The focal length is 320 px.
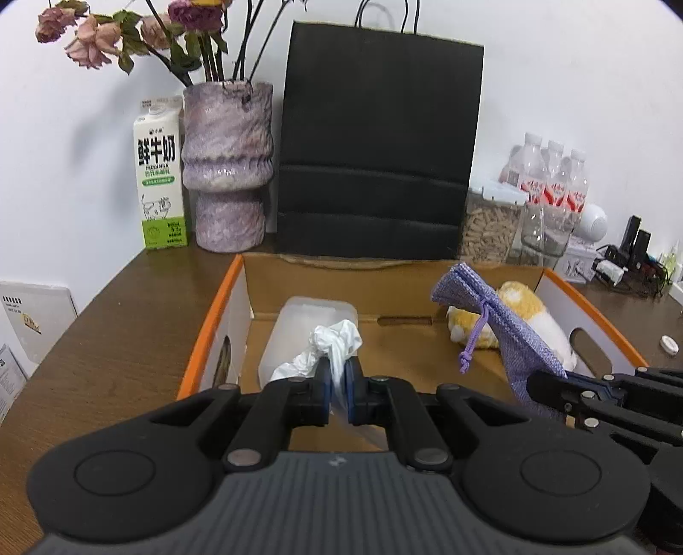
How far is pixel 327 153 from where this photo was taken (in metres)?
0.38

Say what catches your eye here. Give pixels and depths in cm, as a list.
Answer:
- orange-rimmed cardboard box (214, 316): 19.4 cm
- black paper bag (376, 150): 38.3 cm
- crumpled white plastic bag (329, 346): 13.8 cm
- milk carton (160, 175): 39.6 cm

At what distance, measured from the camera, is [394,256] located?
447 mm

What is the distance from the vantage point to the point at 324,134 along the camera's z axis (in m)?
0.37

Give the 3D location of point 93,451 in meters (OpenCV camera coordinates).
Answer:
(-0.055, 0.037, 0.048)

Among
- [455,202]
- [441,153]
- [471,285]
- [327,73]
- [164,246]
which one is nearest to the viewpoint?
[471,285]

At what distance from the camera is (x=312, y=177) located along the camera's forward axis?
397 millimetres

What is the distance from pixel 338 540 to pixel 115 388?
0.863ft

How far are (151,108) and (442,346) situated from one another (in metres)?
0.49

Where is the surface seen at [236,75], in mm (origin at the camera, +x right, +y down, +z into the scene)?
(-130, -266, 324)

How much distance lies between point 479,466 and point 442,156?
0.40 meters

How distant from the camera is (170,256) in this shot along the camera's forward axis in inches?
16.74

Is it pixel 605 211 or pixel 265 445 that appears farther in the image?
pixel 605 211

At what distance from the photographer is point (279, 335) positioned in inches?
9.24

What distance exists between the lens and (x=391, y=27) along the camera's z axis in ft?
1.25

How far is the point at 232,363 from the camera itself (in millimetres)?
227

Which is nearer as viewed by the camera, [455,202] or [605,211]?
[455,202]

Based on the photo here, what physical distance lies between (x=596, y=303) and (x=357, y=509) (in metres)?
0.55
